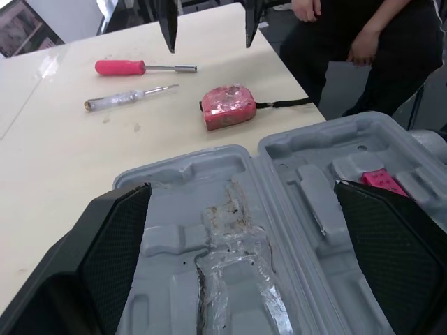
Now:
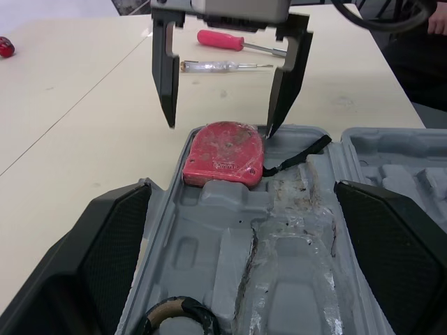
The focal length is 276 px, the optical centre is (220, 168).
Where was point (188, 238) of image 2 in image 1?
[138, 296]
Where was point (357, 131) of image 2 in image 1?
[270, 140]
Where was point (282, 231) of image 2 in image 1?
[225, 259]
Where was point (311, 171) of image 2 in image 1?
[238, 192]
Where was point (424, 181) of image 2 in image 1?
[335, 173]
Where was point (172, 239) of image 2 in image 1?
hidden
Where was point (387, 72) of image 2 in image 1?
[286, 67]
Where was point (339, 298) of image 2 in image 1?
[287, 309]
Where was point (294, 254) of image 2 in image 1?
[240, 279]
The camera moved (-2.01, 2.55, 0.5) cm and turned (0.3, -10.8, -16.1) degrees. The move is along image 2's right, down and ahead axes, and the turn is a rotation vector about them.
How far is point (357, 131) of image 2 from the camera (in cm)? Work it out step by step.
Match in image 1: (270, 140)
Lens distortion: small
Without the rotation = (270, 140) rotated by (-0.3, 10.8, 16.1) degrees = (332, 163)
Shift in y = 163 - 131 = 32 px
Pixels from centre = 163 - 168 = -5 px
Depth = (focal length × move down - pixels from centre × move ahead) / shift = (276 × 2.55 - (-5) × 0.5) / 32 = (703.8 - (-2.5)) / 32 = 706.3 / 32 = 22.1 cm
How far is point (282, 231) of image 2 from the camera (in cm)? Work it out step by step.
Match in image 1: (225, 259)
Lens distortion: small
Without the rotation = (225, 259) rotated by (-0.3, 10.8, 16.1) degrees = (251, 267)
Shift in y = 267 - 231 = 36 px
Pixels from centre = 267 - 168 = 99 px
Depth = (focal length × move down - pixels from centre × move ahead) / shift = (276 × 2.55 - 99 × 0.5) / 36 = (703.8 - 49.5) / 36 = 654.3 / 36 = 18.2 cm
